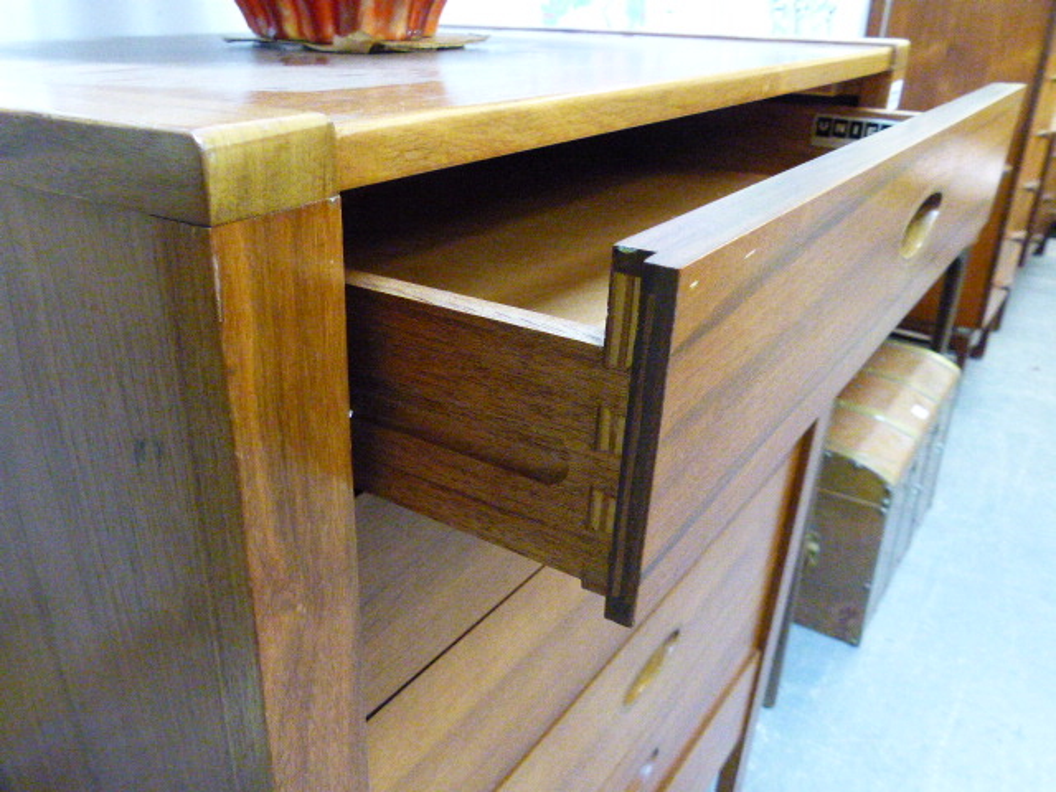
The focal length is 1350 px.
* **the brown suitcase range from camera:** 1.62 meters
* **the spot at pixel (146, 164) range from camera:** 0.53 meters
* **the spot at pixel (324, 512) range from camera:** 0.63 meters
